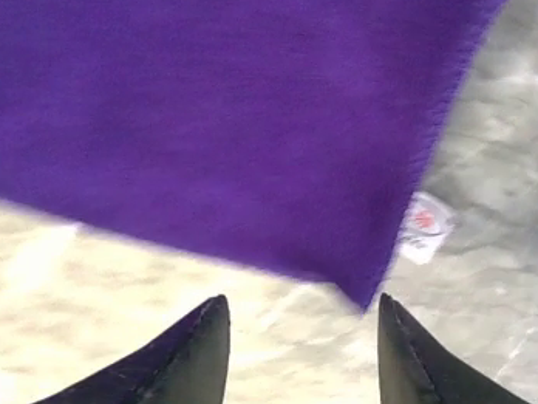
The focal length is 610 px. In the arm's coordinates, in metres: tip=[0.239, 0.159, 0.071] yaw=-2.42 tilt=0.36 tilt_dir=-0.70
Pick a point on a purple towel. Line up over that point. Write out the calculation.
Purple towel: at (203, 61)
Going straight down, the gripper lands at: (315, 220)
Error right in the image ≈ -0.031 m
Error up in the image ≈ 0.048 m
Image right, in the arm's axes = (cos(yaw), sin(yaw)) = (cos(-2.42), sin(-2.42)) = (-0.751, -0.661)
Image up, in the arm's axes = (-sin(yaw), cos(yaw)) = (0.661, -0.751)
Move = error right × image right + error up × image up = -0.031 × (-0.751, -0.661) + 0.048 × (0.661, -0.751) = (0.055, -0.016) m
New position = tip + move = (0.239, 0.159) + (0.055, -0.016) = (0.294, 0.143) m
Distance to move = √(0.055² + (-0.016)²) = 0.057 m
Lined up before the move (within 0.02 m)? 0.057 ≥ 0.02, so no
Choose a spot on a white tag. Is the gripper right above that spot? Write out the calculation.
White tag: at (429, 223)
Going straight down, the gripper lands at: (315, 220)
Error right in the image ≈ 0.037 m
Error up in the image ≈ -0.009 m
Image right, in the arm's axes = (cos(yaw), sin(yaw)) = (cos(-2.42), sin(-2.42)) = (-0.751, -0.661)
Image up, in the arm's axes = (-sin(yaw), cos(yaw)) = (0.661, -0.751)
Move = error right × image right + error up × image up = 0.037 × (-0.751, -0.661) + (-0.009) × (0.661, -0.751) = (-0.034, -0.018) m
New position = tip + move = (0.239, 0.159) + (-0.034, -0.018) = (0.205, 0.141) m
Distance to move = √((-0.034)² + (-0.018)²) = 0.038 m
Lined up (within 0.02 m)? 0.038 ≥ 0.02, so no
